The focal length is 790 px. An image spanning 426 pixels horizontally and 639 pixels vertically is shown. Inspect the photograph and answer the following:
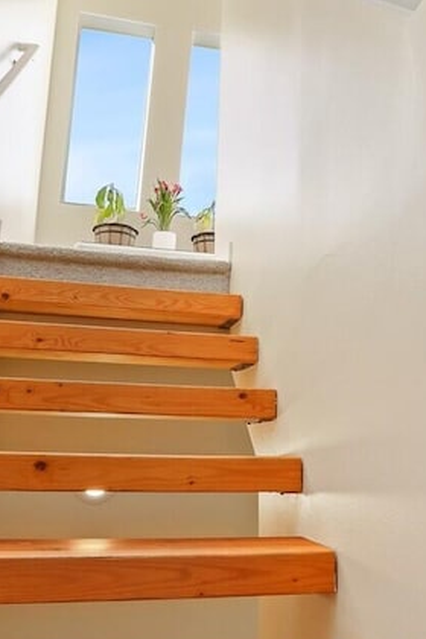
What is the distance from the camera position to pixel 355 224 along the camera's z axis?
1827 mm

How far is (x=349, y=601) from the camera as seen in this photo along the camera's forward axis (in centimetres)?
170

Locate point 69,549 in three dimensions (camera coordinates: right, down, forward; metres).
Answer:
(-0.28, 0.44, 1.67)

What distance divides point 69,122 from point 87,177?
12.7 inches

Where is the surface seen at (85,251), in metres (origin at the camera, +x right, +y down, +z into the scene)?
(-0.46, -0.26, 2.91)

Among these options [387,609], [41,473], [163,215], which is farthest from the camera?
[163,215]

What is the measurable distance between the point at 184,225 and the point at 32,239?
847mm

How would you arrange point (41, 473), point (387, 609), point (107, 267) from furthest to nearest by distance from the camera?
1. point (107, 267)
2. point (41, 473)
3. point (387, 609)

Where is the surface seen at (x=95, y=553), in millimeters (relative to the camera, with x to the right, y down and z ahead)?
(-222, 436, 1641)

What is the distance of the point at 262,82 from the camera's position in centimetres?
290

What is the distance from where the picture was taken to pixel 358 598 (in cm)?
165

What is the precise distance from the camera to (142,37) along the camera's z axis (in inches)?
181

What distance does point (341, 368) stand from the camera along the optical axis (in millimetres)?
1855

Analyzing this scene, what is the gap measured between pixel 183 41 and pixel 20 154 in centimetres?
167

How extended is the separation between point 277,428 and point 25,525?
4.52 feet

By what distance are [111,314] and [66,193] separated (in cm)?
194

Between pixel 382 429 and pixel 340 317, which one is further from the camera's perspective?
pixel 340 317

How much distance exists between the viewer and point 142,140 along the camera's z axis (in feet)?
14.9

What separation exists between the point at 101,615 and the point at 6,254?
145 centimetres

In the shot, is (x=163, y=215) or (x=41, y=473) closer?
(x=41, y=473)

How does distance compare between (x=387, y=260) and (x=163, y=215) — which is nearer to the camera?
(x=387, y=260)

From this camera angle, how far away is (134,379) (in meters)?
3.32

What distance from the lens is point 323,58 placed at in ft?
7.11
